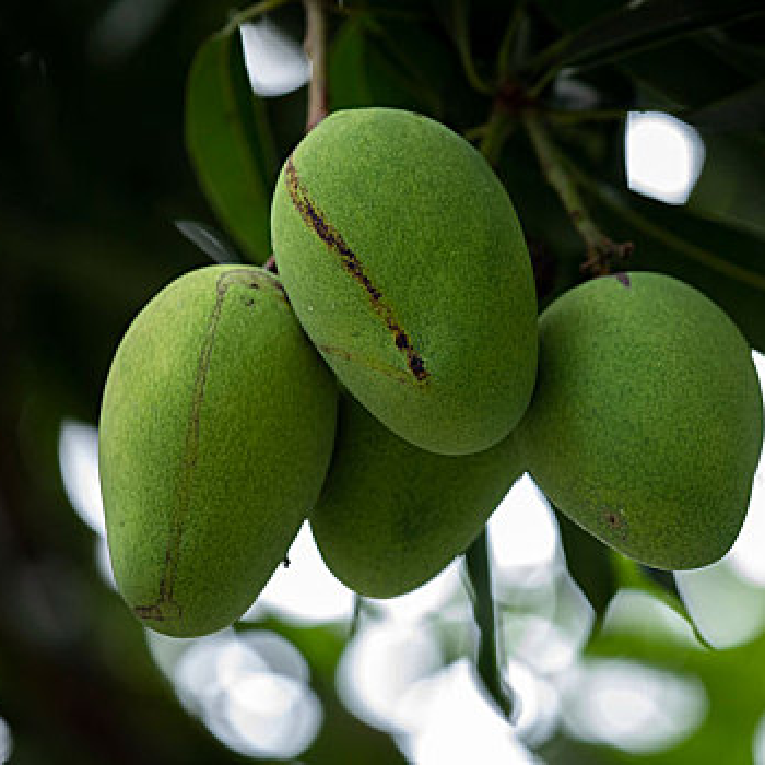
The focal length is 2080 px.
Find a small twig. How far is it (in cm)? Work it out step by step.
Pixel: (573, 202)
Opposite edges: (525, 112), (608, 272)
Apparent size = sqrt((608 - 525)^2 + (272 - 112)^2) = 180 px
Real size: about 5.4 cm
Distance = focal length * real size / apparent size = 2080 * 5.4 / 180 = 62.4 cm
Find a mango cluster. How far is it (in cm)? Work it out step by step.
Pixel: (407, 392)
Opposite edges: (106, 418), (748, 359)
Apparent size = sqrt((748 - 106)^2 + (418 - 359)^2) = 645 px
Real size: about 16.7 cm
Distance = focal length * real size / apparent size = 2080 * 16.7 / 645 = 53.9 cm
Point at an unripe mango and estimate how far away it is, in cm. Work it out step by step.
Pixel: (213, 446)
Opposite edges: (182, 634), (239, 267)
Apparent size = sqrt((239 - 182)^2 + (634 - 267)^2) = 371 px
Real size: about 9.5 cm
Distance = focal length * real size / apparent size = 2080 * 9.5 / 371 = 53.3 cm
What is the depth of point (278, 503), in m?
0.532
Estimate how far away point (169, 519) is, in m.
0.525
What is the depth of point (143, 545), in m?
0.529
